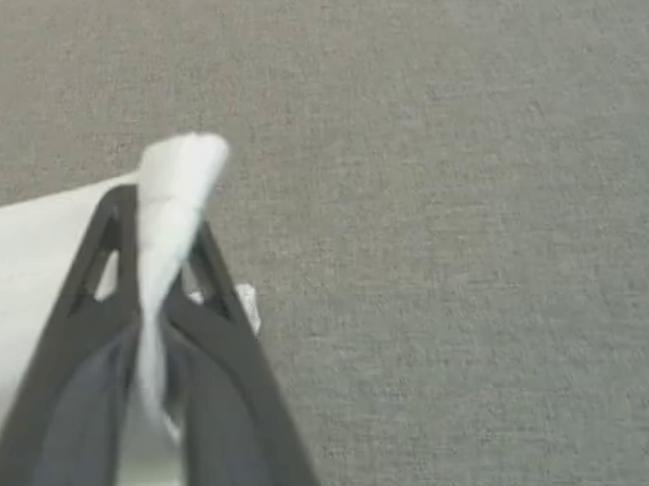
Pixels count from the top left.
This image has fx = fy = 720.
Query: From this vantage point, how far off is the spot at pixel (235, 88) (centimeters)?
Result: 33.6 cm.
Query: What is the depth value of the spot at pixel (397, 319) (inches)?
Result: 10.5 in.
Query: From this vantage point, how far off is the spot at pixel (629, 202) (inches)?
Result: 11.2 in.
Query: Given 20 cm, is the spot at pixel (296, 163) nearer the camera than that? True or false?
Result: False.
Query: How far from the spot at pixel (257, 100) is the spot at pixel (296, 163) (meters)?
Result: 0.043 m.
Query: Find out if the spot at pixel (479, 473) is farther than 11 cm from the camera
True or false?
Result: True.
